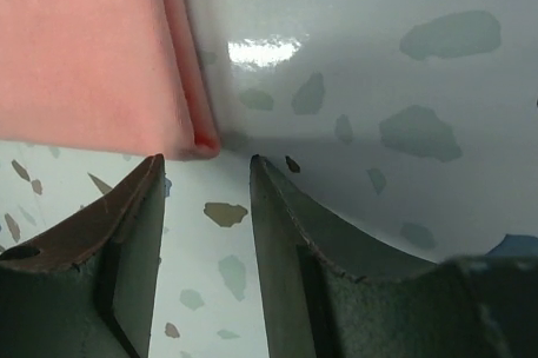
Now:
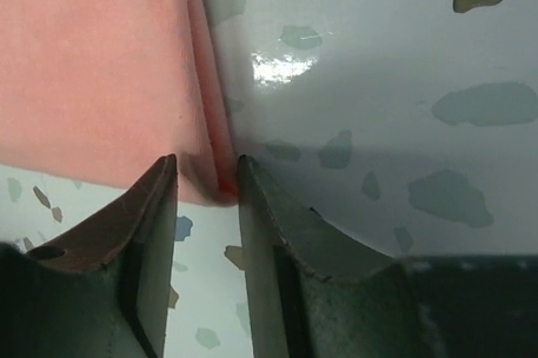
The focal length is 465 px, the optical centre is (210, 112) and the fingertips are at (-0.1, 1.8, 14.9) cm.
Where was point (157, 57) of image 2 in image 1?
[127, 11]
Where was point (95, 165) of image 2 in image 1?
[72, 128]
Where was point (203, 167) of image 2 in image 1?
[179, 120]
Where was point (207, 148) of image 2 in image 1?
[182, 101]
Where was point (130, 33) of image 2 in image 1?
out of view
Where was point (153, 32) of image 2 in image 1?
out of view
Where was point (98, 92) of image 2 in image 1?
[71, 51]
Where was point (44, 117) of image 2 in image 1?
[17, 84]
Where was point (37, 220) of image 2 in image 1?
[17, 195]
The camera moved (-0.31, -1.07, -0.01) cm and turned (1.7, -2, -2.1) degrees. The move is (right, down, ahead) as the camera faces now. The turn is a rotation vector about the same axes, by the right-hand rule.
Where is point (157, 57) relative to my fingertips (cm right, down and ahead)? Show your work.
Match in image 1: (127, 11)
Lens distortion: small
Corrected for the turn = (127, 11) rotated by (-1.7, 2, 2.1) degrees = (148, 23)
Parallax in y = 23 - 57 = -34 px
Pixels from centre = 23 - 112 = -89 px
Depth = (focal length · move down - pixels from centre · move ahead) / parallax = (465 · (-1.07) - (-89) · (-0.01)) / (-34) = (-497.55 - 0.89) / (-34) = -498.44 / (-34) = 14.7 cm
Right of the camera = (x - centre x) · depth / focal length = (157 - 210) · 14.7 / 465 = -1.7 cm
Down from the camera = (y - centre y) · depth / focal length = (57 - 112) · 14.7 / 465 = -1.7 cm
Offset = (right, down, depth) - fingertips = (-1.7, -1.7, 14.7) - (-0.1, 1.8, 14.9) = (-1.6, -3.5, -0.2) cm
Between the fingers? no
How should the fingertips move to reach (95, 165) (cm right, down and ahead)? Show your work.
Match in image 1: (72, 128)
Lens distortion: small
Corrected for the turn = (72, 128) rotated by (-1.7, 2, 2.1) degrees = (89, 137)
Parallax in y = 137 - 165 = -28 px
Pixels from centre = 137 - 112 = 25 px
Depth = (focal length · move down - pixels from centre · move ahead) / parallax = (465 · (-1.07) - 25 · (-0.01)) / (-28) = (-497.55 - (-0.25)) / (-28) = -497.3 / (-28) = 17.8 cm
Right of the camera = (x - centre x) · depth / focal length = (95 - 210) · 17.8 / 465 = -4.4 cm
Down from the camera = (y - centre y) · depth / focal length = (165 - 112) · 17.8 / 465 = 2.0 cm
Offset = (right, down, depth) - fingertips = (-4.4, 2.0, 17.8) - (-0.1, 1.8, 14.9) = (-4.3, 0.2, 2.9) cm
Between the fingers? no
